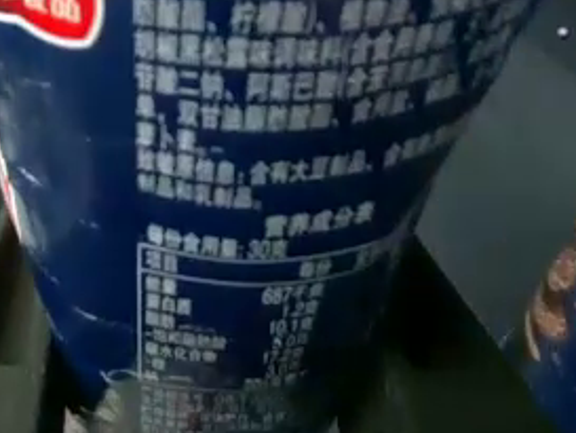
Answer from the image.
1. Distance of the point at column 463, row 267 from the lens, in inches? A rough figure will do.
About 12 in.
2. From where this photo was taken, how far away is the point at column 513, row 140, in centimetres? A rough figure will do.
About 36 cm.
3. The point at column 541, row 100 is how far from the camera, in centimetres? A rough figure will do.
About 38 cm.
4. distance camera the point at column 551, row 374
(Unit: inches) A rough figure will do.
About 9 in.
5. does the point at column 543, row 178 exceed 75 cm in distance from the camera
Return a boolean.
False
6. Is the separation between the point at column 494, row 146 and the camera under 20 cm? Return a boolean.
False
